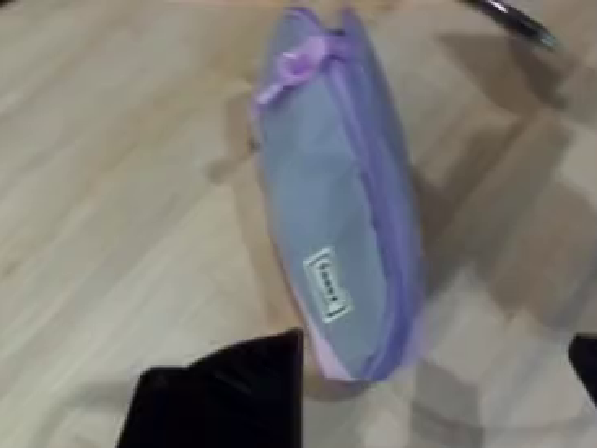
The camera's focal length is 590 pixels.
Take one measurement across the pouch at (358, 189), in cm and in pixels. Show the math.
Real size ≈ 9.1 cm
Opposite edges: (265, 207), (411, 180)
Size in pixels = sqrt((411 - 265)^2 + (207 - 180)^2) = 148 px
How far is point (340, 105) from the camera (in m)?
0.318
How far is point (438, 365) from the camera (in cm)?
39.0
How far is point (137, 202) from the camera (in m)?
0.388
